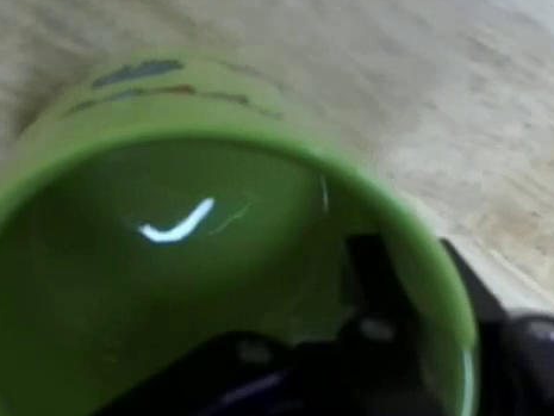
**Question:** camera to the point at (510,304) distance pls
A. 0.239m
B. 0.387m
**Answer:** A.

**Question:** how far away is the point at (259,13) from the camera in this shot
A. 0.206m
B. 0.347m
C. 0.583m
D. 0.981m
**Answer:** A.

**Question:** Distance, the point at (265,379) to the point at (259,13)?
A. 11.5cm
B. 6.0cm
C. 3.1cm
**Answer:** A.

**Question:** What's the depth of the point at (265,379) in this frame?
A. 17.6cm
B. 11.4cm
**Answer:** B.

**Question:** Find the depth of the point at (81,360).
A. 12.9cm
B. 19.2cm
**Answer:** B.

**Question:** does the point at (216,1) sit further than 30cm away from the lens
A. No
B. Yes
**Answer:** A.

